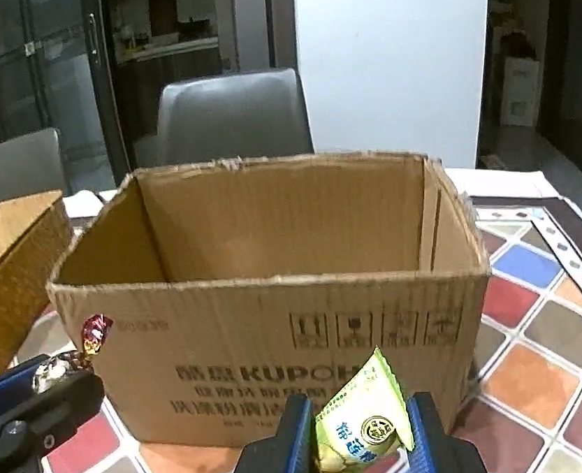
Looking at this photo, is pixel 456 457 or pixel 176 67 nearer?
pixel 456 457

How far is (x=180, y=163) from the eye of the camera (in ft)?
3.478

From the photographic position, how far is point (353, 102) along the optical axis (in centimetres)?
134.8

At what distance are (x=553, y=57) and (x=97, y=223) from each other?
3.519 meters

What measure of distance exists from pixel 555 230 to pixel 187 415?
0.476m

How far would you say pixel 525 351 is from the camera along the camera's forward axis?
31.7 centimetres

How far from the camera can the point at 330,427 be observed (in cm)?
10.9

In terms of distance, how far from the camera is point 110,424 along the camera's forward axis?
30.4 cm

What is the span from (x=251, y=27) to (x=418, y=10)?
0.583 m

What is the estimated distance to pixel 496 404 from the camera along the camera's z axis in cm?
27.7

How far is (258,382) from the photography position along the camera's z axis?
0.228 metres

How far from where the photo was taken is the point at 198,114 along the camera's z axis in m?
1.049

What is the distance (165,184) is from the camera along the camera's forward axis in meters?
0.330

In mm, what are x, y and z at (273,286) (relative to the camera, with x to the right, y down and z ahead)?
(-8, 22, 190)

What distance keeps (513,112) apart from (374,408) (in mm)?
3627

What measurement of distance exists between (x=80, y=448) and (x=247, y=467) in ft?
0.925

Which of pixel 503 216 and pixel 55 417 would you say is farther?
pixel 503 216

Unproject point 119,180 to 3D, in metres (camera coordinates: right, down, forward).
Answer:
(-0.718, -0.244, 1.697)

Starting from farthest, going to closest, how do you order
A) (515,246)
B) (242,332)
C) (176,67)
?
(176,67)
(515,246)
(242,332)

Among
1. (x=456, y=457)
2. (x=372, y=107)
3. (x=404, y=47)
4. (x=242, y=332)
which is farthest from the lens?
(x=372, y=107)

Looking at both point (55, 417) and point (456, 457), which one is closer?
point (456, 457)

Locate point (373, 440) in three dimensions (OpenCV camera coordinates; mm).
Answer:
(21, 53, 103)

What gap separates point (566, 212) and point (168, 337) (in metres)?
0.543
